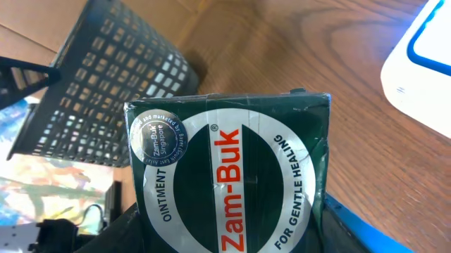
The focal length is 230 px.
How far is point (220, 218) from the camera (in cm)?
7.1
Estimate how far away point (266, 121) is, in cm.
6.6
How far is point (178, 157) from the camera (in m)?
0.069
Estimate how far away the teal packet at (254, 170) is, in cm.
7.0
